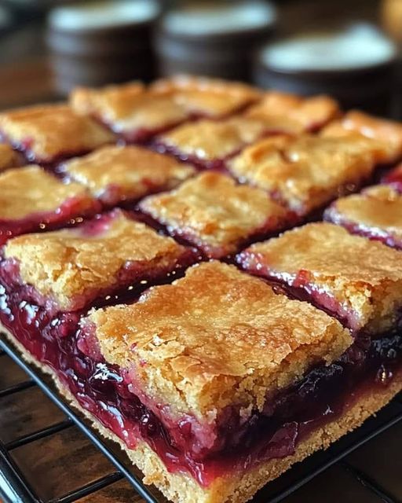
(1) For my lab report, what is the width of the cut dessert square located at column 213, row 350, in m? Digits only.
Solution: 0.050
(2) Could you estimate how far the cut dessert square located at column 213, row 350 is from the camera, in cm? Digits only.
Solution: 28.3
